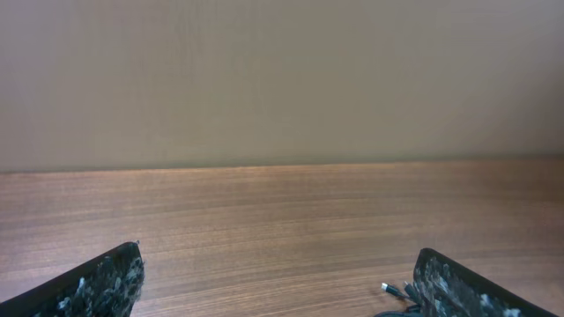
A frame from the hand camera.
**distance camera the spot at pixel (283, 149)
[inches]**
~23 in

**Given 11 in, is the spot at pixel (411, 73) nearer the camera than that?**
no

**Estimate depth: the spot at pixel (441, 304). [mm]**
~82 mm

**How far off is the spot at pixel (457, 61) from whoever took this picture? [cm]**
~50 cm

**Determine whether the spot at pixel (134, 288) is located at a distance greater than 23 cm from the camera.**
no

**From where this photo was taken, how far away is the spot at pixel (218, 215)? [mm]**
~480 mm

